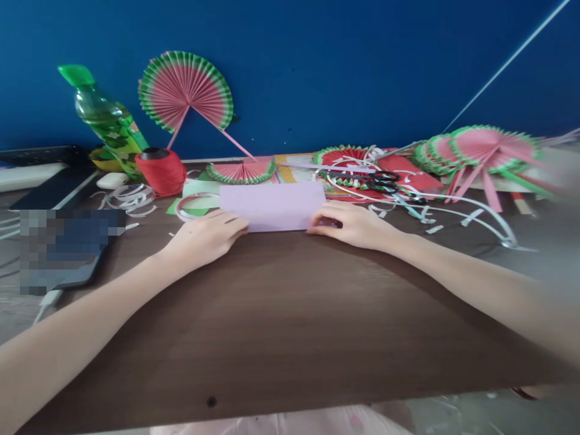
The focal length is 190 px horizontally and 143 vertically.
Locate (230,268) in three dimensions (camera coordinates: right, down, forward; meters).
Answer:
(-0.076, 0.086, 0.235)

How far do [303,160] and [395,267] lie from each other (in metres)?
0.31

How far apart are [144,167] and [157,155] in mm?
32

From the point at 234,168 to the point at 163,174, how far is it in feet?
0.46

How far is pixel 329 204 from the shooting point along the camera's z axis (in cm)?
27.7

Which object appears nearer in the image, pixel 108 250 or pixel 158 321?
pixel 158 321

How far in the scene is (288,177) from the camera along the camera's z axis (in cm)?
38.8

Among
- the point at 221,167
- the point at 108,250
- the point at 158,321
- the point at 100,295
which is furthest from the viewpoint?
the point at 221,167

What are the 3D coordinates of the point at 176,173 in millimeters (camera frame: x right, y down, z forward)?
(-188, -97, 294)

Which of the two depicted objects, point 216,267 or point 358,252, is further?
point 358,252

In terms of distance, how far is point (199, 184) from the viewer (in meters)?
0.34

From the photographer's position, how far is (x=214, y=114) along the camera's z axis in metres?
0.32

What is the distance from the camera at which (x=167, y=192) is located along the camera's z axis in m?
0.31

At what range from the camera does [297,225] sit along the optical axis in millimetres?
307

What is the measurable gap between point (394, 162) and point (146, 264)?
0.49 meters

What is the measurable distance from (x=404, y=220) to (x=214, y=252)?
0.29 meters

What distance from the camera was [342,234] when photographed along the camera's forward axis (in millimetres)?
272

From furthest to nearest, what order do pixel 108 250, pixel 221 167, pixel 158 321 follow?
pixel 221 167, pixel 108 250, pixel 158 321

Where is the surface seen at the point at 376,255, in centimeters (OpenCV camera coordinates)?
(11.2, 6.8, 28.0)

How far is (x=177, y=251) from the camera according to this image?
0.19m

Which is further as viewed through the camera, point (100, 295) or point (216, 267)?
point (216, 267)

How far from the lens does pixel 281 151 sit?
2.425 feet

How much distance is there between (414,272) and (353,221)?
0.12 meters
